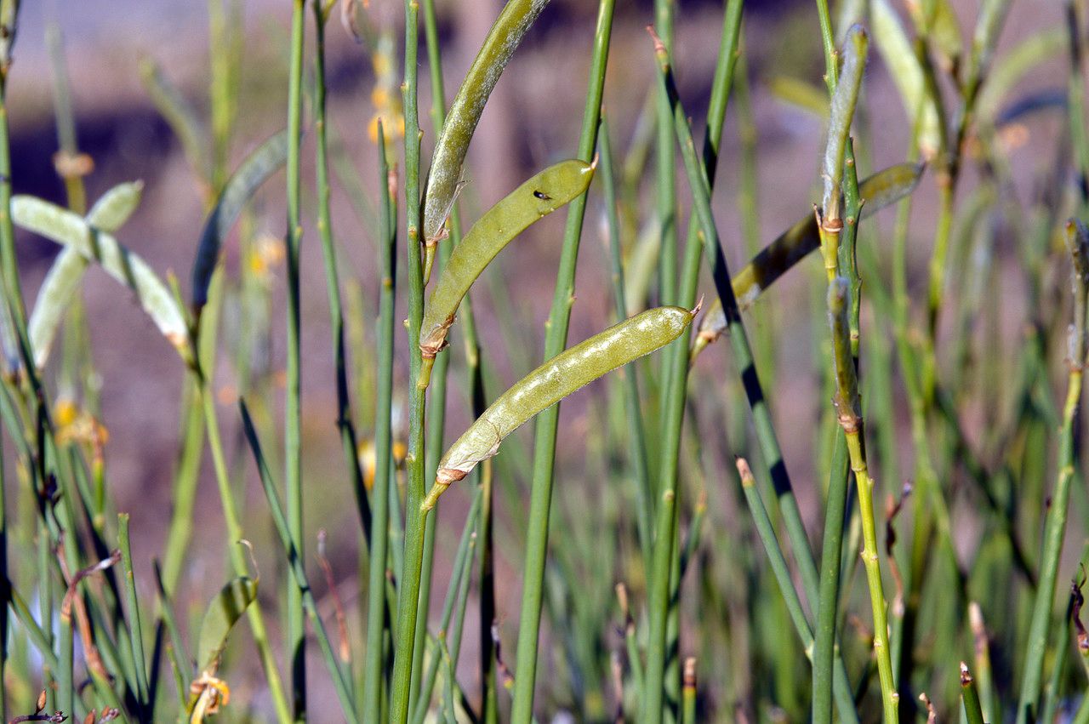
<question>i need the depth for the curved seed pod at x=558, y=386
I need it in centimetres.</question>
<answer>28.2 centimetres</answer>
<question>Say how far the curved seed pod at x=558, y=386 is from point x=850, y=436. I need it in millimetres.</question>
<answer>66 millimetres</answer>
